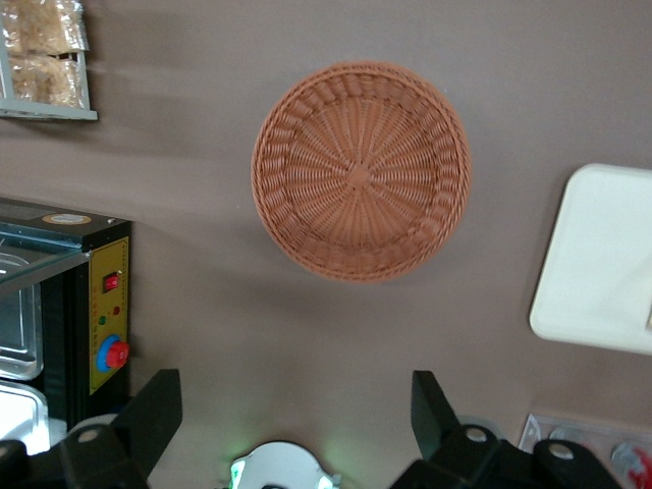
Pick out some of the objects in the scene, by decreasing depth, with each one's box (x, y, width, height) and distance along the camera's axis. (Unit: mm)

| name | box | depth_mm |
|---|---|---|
| clear plastic container | [519, 414, 133, 75] | 654 |
| white plastic board | [530, 164, 122, 191] | 592 |
| clear plastic container | [0, 381, 51, 73] | 575 |
| round wicker basket | [252, 61, 219, 221] | 569 |
| clear plastic container | [0, 247, 43, 133] | 543 |

